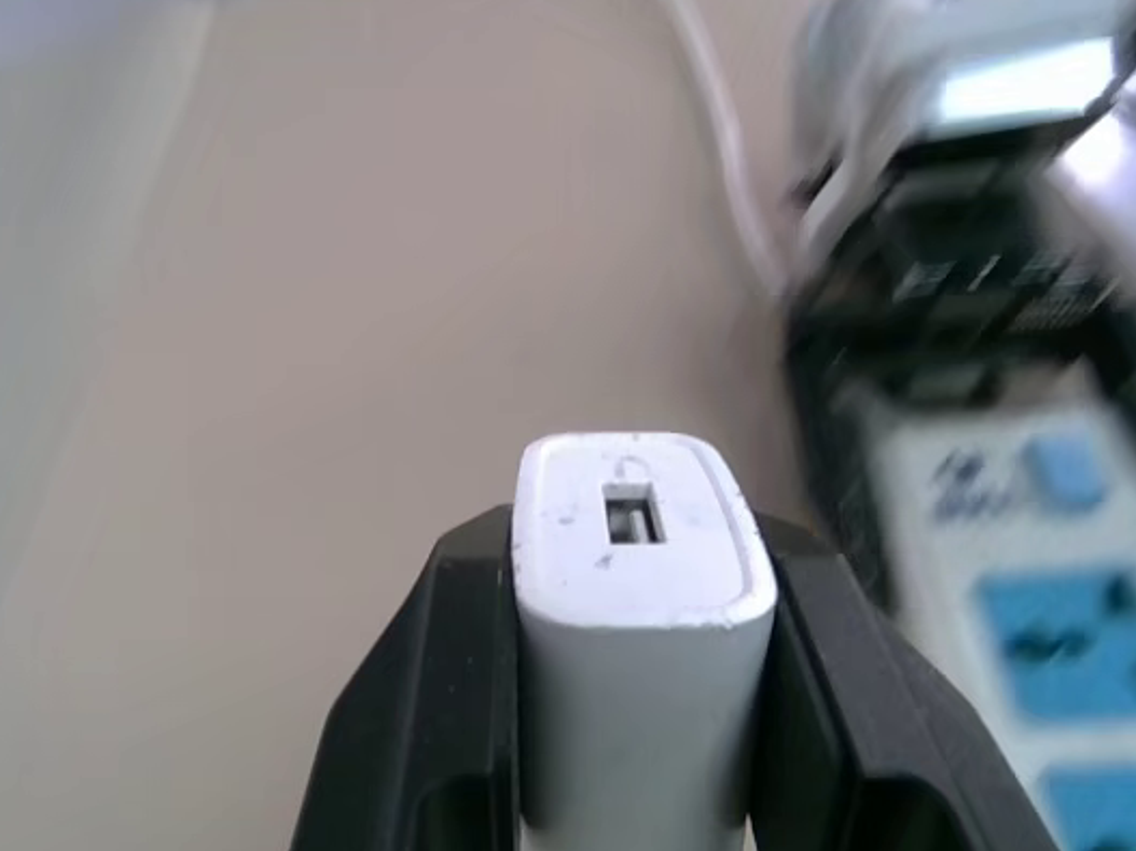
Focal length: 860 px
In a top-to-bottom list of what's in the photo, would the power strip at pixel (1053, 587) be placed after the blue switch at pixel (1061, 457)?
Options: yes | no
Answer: yes
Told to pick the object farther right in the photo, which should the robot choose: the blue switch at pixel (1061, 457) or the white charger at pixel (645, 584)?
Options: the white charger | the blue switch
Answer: the blue switch
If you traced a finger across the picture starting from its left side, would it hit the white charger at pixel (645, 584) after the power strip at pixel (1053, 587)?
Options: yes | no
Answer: no
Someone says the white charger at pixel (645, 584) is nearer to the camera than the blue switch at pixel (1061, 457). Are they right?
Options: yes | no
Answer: yes
